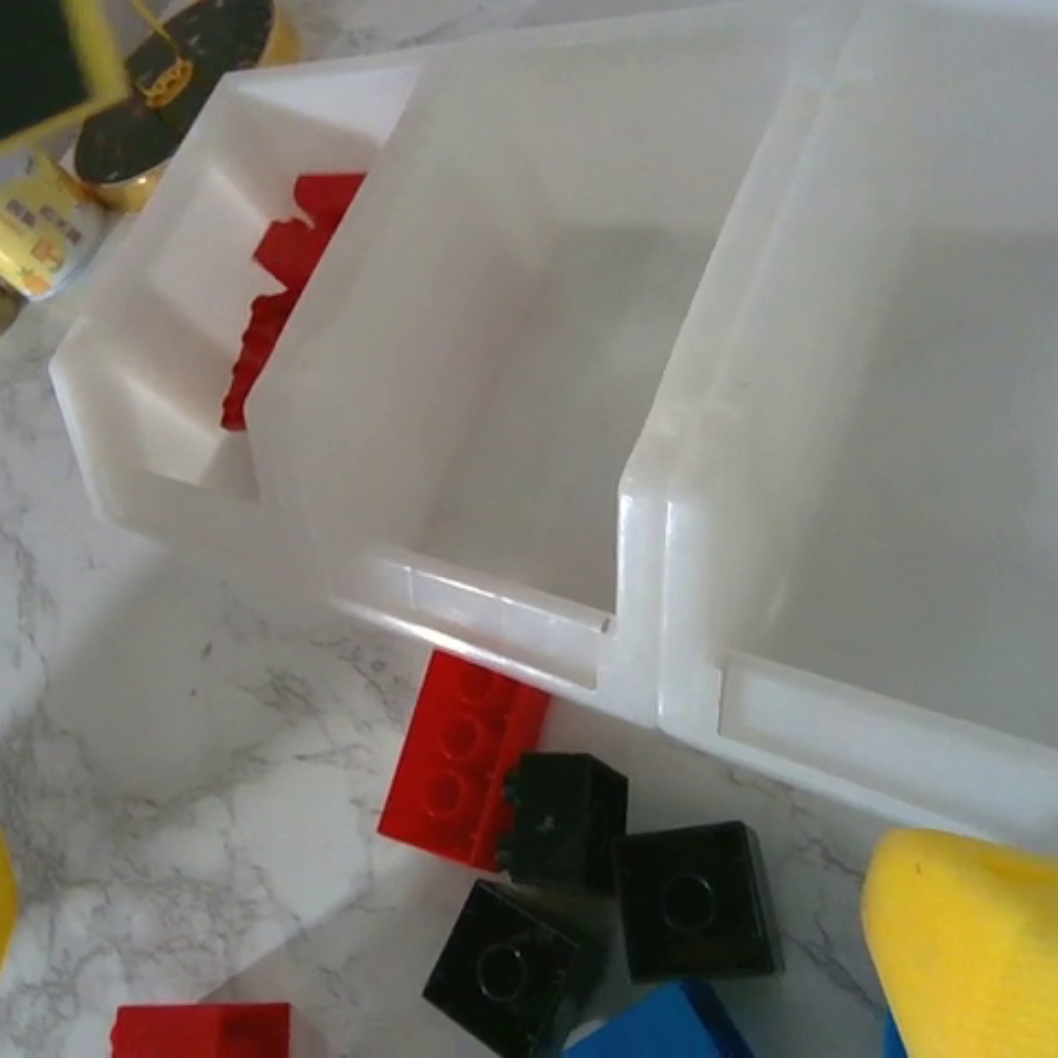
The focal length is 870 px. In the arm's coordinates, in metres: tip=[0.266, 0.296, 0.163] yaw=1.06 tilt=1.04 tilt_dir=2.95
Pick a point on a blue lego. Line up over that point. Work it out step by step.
Blue lego: at (682, 1023)
Where the gripper would land: (710, 956)
Offset right in the picture: about -0.006 m
Offset up in the picture: about -0.014 m
Picture right, in the arm's axes = (cos(yaw), sin(yaw)) = (cos(1.06), sin(1.06)) = (0.489, 0.872)
Picture up, in the arm's axes = (-sin(yaw), cos(yaw)) = (-0.872, 0.489)
Move = offset right * picture right + offset up * picture up = -0.006 * (0.489, 0.872) + (-0.014) * (-0.872, 0.489) = (0.009, -0.012) m
Target = tip + move = (0.266, 0.296) + (0.009, -0.012) = (0.275, 0.284) m
Distance to move = sqrt(0.009^2 + (-0.012)^2) = 0.015 m
Lined up to begin with (within 0.02 m)? 0.015 < 0.02, so yes
